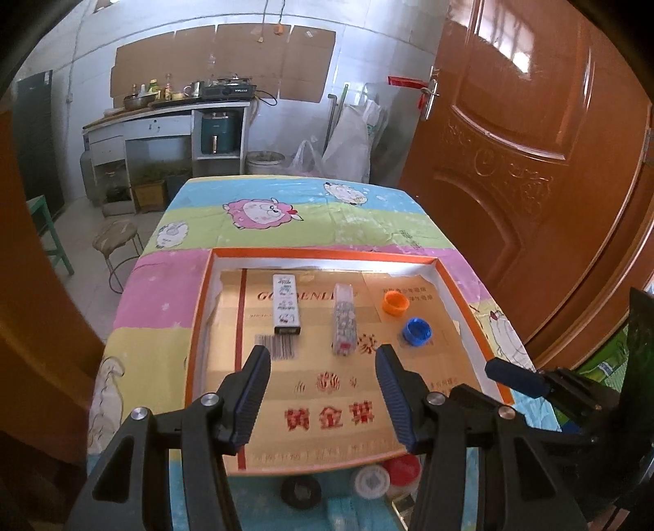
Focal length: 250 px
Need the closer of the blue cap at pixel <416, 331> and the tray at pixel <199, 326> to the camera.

The tray

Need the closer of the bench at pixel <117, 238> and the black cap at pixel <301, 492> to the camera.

The black cap

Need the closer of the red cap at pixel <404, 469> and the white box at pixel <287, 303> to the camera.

The red cap

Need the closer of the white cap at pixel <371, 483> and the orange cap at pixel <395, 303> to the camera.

The white cap

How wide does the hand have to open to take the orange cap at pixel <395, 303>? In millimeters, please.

31 mm

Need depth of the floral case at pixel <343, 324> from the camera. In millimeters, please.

233 mm

